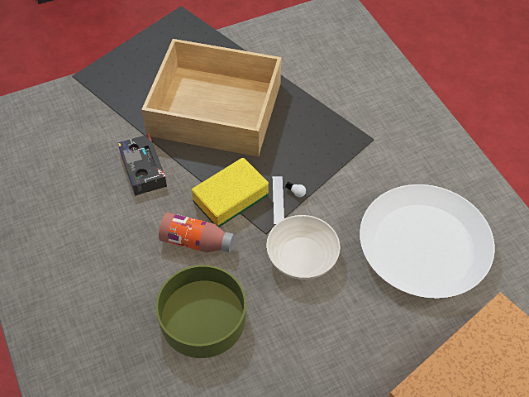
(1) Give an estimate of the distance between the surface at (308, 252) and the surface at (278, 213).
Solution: roughly 0.086 m
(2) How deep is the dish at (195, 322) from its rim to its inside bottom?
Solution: roughly 0.041 m
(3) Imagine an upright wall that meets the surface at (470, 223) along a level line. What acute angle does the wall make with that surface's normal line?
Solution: roughly 40°
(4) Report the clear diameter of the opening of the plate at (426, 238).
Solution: roughly 0.210 m
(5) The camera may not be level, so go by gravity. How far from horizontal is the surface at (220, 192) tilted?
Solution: roughly 0°
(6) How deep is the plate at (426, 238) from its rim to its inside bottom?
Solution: roughly 0.022 m
